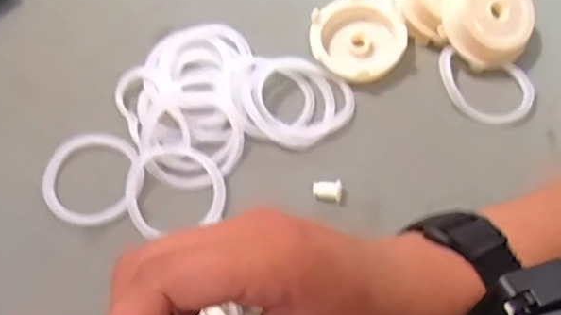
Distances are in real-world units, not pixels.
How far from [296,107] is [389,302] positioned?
20.0 cm

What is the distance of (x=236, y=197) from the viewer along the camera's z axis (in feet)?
1.18

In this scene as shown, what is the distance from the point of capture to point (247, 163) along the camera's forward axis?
366 millimetres

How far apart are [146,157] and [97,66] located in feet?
0.30

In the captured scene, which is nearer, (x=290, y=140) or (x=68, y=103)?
(x=290, y=140)

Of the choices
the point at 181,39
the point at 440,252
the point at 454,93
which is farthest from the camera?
the point at 181,39

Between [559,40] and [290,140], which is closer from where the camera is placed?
[290,140]

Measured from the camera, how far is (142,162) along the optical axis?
14.51 inches

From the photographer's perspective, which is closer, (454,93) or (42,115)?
(454,93)

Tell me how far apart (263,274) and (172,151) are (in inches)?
7.89

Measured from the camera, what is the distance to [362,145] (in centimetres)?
36.9

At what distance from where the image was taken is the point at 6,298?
0.35m

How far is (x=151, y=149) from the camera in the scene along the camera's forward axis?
36.9 centimetres

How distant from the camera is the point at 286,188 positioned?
357mm

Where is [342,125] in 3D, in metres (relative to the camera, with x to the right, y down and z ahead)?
(0.038, -0.019, 0.370)

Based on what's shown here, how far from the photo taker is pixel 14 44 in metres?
0.43

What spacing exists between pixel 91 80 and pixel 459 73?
0.775ft

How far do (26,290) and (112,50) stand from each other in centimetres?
16.6

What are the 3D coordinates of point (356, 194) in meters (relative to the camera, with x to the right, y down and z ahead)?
(0.045, 0.022, 0.356)

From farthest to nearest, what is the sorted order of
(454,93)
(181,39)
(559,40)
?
(559,40), (181,39), (454,93)

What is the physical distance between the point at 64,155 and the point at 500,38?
0.876 feet

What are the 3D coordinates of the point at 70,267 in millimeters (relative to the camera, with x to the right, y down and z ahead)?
(-116, 62, 353)

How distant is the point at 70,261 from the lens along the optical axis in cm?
35.4
